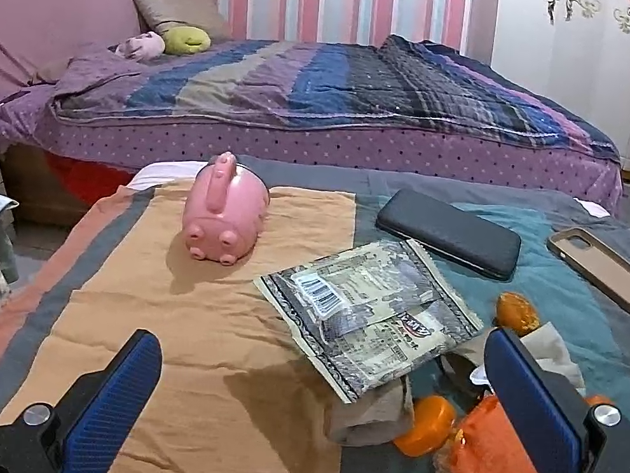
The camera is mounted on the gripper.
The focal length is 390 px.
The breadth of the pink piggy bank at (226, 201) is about 71 millimetres.
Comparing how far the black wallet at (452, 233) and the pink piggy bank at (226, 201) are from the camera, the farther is the black wallet.
